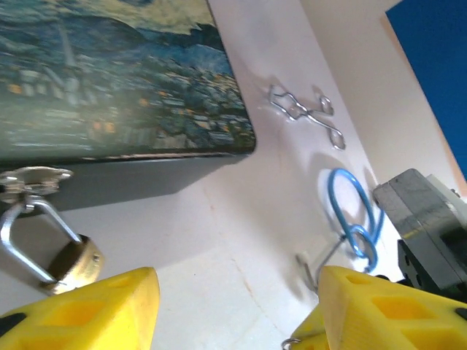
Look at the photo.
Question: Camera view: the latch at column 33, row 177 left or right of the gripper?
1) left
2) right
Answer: 1

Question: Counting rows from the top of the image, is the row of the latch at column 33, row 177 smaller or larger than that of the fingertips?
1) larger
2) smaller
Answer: 2

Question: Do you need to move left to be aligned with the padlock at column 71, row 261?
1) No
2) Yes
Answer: 2

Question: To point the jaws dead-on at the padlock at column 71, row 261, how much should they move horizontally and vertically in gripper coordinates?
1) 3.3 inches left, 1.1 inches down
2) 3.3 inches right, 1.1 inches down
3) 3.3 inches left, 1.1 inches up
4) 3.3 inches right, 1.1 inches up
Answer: 1

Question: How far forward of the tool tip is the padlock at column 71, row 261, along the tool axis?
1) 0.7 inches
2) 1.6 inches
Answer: 2

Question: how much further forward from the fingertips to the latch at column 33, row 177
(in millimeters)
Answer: 19 millimeters

